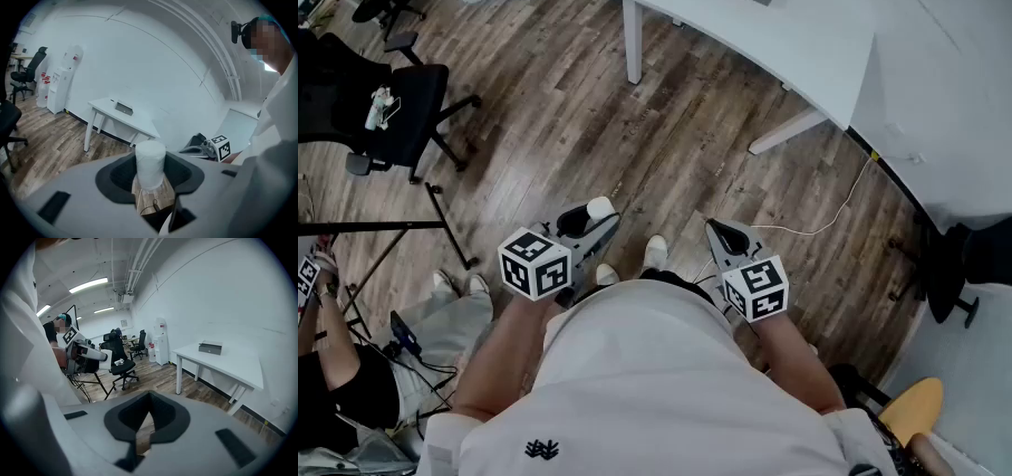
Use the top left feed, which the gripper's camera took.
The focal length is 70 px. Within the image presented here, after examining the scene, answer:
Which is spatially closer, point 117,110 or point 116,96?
point 117,110

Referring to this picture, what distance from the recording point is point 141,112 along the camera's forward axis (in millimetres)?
1259

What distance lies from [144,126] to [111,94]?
757 mm

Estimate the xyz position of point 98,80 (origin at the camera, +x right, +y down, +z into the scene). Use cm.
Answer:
(-80.1, -60.1, 89.4)

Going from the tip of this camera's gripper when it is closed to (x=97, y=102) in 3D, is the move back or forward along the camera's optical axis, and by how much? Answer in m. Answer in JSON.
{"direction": "forward", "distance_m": 0.506}

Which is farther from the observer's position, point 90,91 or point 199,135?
point 199,135

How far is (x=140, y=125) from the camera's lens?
0.816 meters

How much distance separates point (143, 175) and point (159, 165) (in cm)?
3.3

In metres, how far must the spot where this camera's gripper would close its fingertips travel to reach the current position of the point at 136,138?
1.356

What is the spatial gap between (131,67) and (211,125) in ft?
9.222

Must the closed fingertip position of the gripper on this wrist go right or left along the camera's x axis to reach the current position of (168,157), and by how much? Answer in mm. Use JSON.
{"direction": "right", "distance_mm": 19}

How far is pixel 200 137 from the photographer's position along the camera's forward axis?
1.815m

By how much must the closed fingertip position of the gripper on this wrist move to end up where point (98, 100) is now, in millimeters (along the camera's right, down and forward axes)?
(-594, -267, 572)

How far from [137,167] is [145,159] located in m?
0.026

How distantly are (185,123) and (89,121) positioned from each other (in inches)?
71.13

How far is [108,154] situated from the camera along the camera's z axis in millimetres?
985

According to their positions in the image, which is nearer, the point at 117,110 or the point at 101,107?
the point at 101,107

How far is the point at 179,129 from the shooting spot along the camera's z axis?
163.8 centimetres

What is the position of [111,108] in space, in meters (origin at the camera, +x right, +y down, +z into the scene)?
(-0.436, -0.125, 0.745)

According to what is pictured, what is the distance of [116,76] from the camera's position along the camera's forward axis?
3.078 ft

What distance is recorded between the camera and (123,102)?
965 millimetres

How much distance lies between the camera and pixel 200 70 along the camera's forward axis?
1158 mm

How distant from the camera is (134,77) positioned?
3.300ft

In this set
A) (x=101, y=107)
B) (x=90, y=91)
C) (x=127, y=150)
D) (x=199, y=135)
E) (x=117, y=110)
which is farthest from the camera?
(x=199, y=135)

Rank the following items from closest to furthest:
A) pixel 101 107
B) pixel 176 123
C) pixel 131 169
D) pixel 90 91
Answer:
pixel 131 169
pixel 101 107
pixel 90 91
pixel 176 123

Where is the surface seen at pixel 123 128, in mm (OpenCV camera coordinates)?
(-510, 187, 1304)

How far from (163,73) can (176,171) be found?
1.319 m
